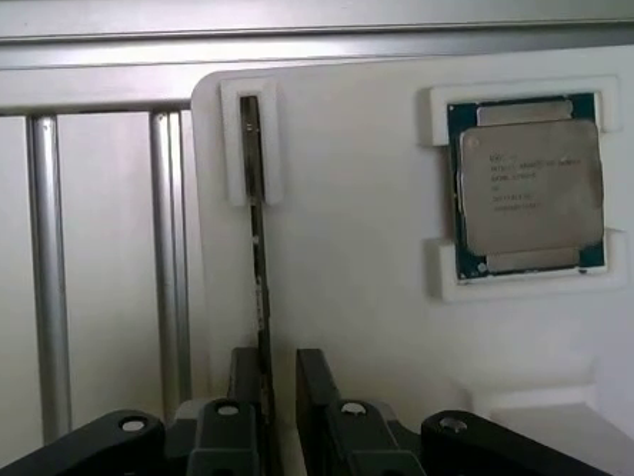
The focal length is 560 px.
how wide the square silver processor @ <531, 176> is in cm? 4.1 centimetres.
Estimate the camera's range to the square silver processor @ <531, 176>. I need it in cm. 16.2 centimetres.
